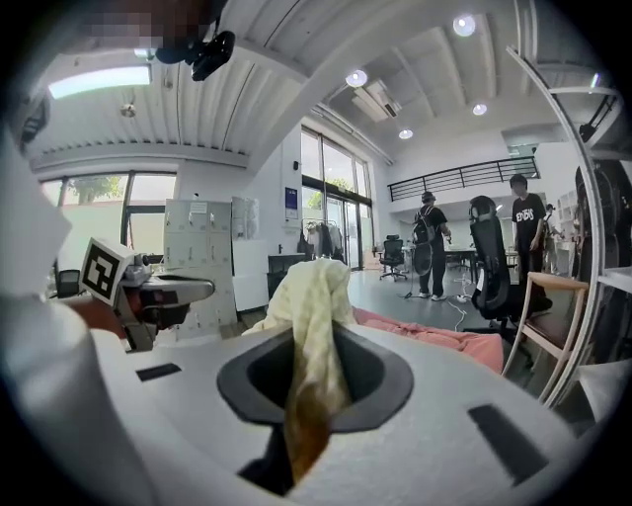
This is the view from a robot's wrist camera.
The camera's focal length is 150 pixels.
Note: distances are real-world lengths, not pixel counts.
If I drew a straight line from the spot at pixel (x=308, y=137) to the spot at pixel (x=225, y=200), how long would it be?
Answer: 318.7 centimeters.
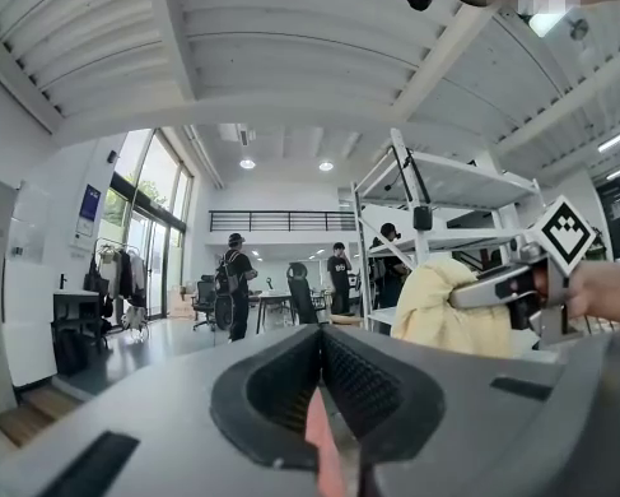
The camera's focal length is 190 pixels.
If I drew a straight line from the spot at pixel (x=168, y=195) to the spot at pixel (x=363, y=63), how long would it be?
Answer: 545.7 centimeters.
